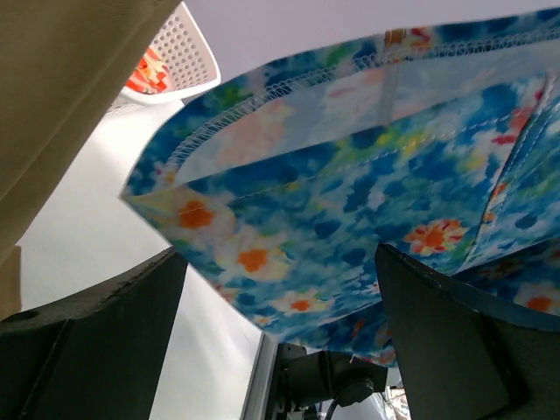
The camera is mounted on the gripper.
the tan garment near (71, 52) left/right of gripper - left
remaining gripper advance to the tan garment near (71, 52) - 31 mm
